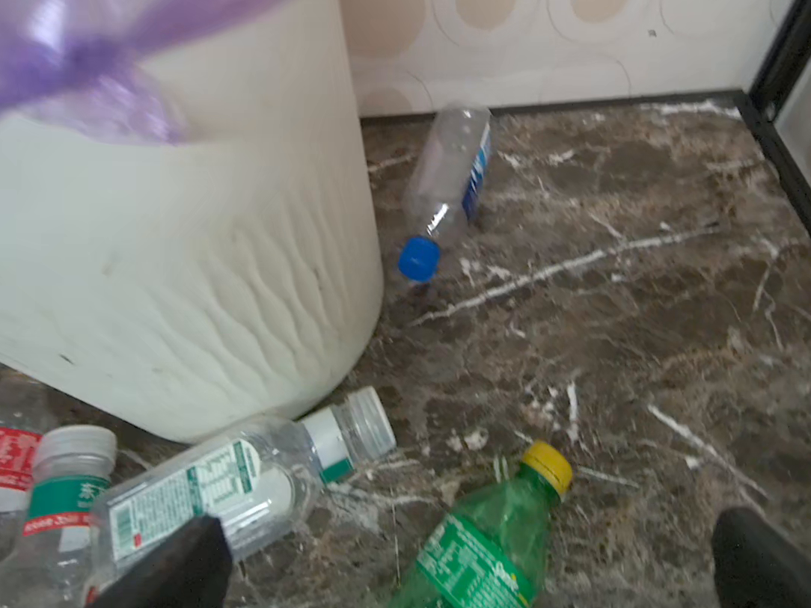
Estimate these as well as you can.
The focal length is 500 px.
Operator: Does `assert z(the blue-capped bottle at x=450, y=179) <= z(the green bottle at x=453, y=583)` pass, with z the distance along the camera's optical axis?
Options: no | yes
Robot: no
Operator: If a horizontal line swept down the image from its top edge, which would it touch first, the blue-capped bottle at x=450, y=179 or the green bottle at x=453, y=583?
Options: the blue-capped bottle | the green bottle
Robot: the blue-capped bottle
Operator: Were the photo printed and hung upside down on a wall, which of the blue-capped bottle at x=450, y=179 or the green bottle at x=453, y=583 would be seen nearer the ceiling?
Options: the green bottle | the blue-capped bottle
Robot: the green bottle
